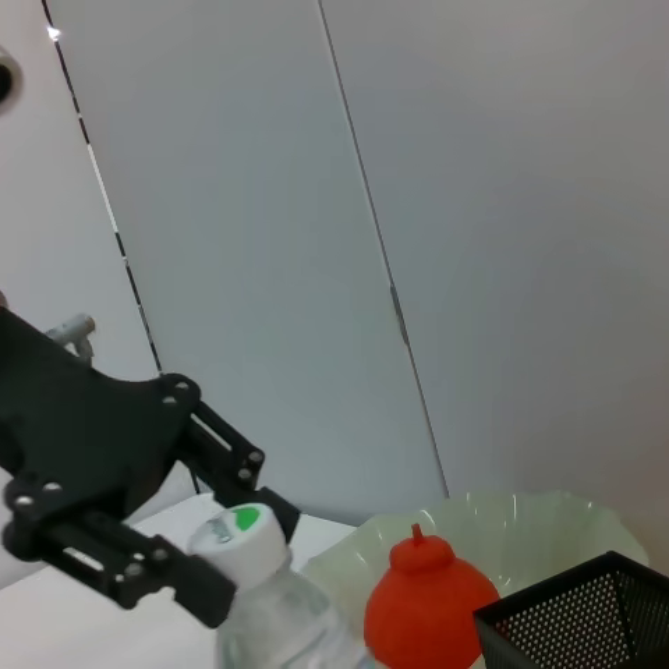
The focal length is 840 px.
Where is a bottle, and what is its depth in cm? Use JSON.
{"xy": [282, 623], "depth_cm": 36.6}
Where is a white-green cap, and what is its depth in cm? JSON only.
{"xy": [241, 542], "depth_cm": 35.2}
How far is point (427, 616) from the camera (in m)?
0.476
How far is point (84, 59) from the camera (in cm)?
89.3
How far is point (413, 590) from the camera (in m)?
0.491
